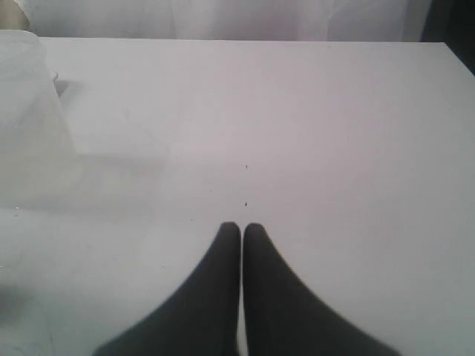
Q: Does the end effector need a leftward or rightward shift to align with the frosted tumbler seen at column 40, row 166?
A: Left, that's it.
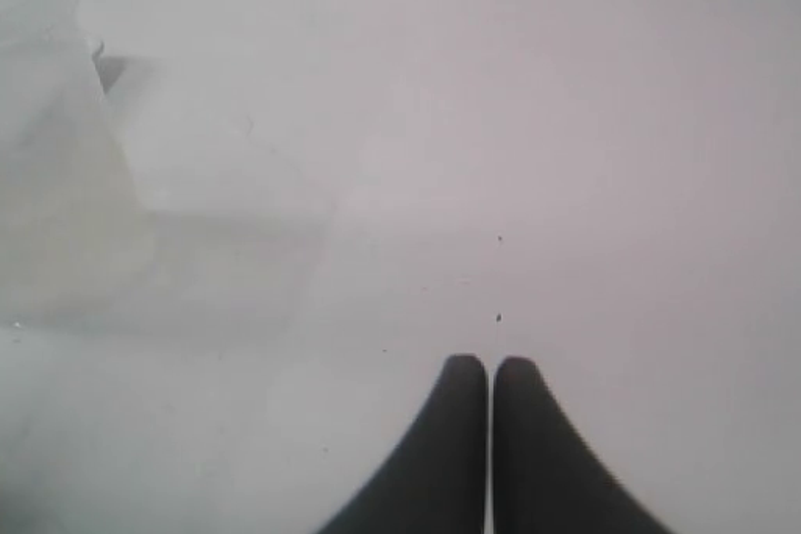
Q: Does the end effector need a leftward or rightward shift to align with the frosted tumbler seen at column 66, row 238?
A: Left, that's it.
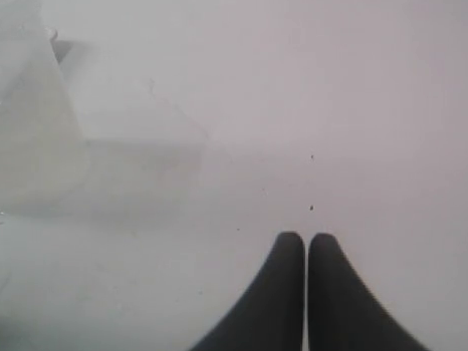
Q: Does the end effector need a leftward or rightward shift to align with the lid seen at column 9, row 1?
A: Left, that's it.
